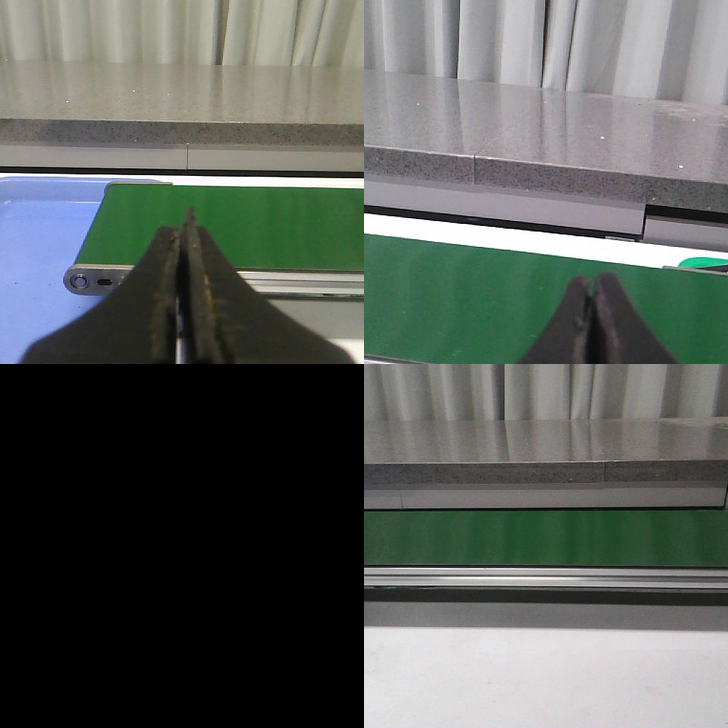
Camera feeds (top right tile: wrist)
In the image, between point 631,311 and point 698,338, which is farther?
point 698,338

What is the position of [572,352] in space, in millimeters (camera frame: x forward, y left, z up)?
(78, -4, -28)

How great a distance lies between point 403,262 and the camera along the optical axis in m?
0.405

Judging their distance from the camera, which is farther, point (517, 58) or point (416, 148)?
point (517, 58)

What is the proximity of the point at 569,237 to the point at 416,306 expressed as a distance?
0.915ft

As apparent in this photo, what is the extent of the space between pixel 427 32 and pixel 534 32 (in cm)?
27.0

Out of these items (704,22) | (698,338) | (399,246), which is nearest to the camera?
(698,338)

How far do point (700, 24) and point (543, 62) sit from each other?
0.382m

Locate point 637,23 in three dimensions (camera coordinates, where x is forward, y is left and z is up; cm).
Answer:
(109.5, -21.4, 37.4)

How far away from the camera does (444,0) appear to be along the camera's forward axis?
1132 millimetres

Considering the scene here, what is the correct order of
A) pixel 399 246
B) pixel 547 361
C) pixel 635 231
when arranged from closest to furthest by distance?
pixel 547 361 → pixel 399 246 → pixel 635 231

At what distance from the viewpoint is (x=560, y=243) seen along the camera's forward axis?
1.908 ft

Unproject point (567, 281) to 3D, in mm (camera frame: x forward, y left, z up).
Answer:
(383, -18, -81)

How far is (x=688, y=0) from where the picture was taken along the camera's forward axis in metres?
1.057

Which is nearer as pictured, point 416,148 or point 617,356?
point 617,356

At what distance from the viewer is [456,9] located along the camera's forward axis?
115.4cm

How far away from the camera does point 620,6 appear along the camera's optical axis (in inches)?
43.39

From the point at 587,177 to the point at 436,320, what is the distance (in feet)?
0.973

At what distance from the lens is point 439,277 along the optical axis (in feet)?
1.261

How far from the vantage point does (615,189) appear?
0.582m

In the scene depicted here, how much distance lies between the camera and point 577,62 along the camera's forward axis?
3.658ft

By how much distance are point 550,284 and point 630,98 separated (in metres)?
0.785

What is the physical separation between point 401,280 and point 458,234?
21.6cm
